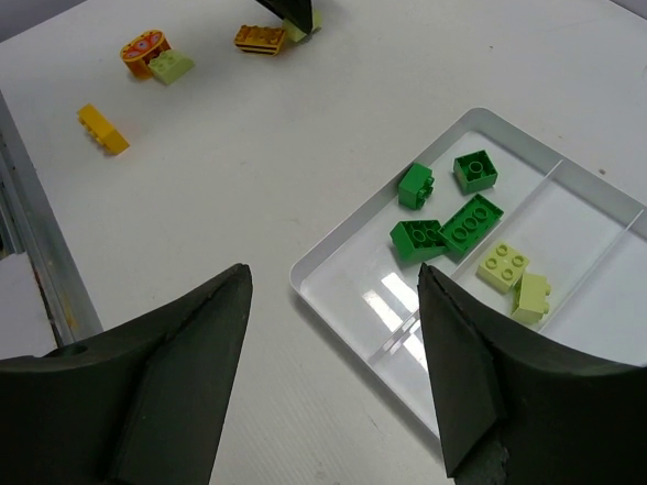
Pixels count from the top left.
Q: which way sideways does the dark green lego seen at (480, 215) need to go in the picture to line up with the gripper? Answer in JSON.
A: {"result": "left"}
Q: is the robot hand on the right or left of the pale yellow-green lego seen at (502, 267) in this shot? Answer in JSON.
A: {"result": "left"}
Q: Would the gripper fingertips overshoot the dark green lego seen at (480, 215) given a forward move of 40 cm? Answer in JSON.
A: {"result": true}
